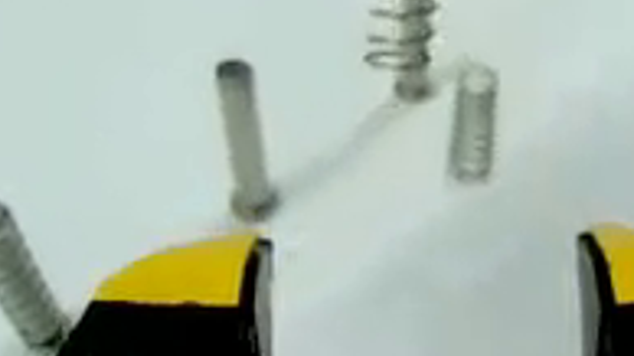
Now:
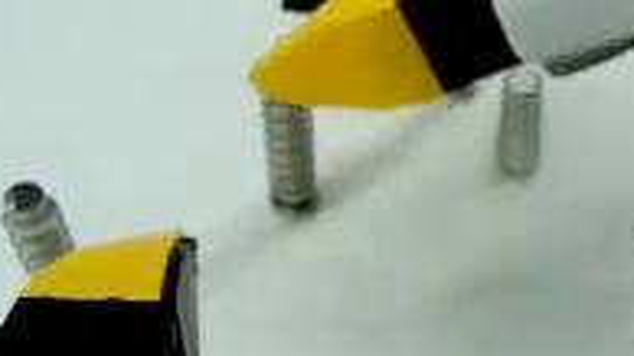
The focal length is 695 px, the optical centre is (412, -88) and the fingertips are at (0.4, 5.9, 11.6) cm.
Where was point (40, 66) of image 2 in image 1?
[0, 74]
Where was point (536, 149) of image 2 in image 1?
[490, 150]
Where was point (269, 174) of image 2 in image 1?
[227, 179]
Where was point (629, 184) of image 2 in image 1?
[582, 180]
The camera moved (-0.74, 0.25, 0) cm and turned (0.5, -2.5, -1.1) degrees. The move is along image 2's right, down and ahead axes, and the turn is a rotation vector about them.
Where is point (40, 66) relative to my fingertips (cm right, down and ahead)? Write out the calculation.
In image 1: (0, 74)
Lens distortion: too large to triangulate
Depth: about 27.3 cm
Right of the camera: about -16.6 cm
Down from the camera: about 6.9 cm
From the fingertips = (right, down, depth) - fingertips = (-16.6, 6.9, 27.3) - (0.4, 5.9, 11.6) = (-17.0, 1.0, 15.7) cm
Is that point where the fingertips would close? no
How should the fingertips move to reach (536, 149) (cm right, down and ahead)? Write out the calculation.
In image 1: (490, 150)
Lens distortion: too large to triangulate
Depth: about 23.8 cm
Right of the camera: about 4.5 cm
Down from the camera: about 8.6 cm
From the fingertips = (right, down, depth) - fingertips = (4.5, 8.6, 23.8) - (0.4, 5.9, 11.6) = (4.1, 2.7, 12.2) cm
Is that point where the fingertips would close? no
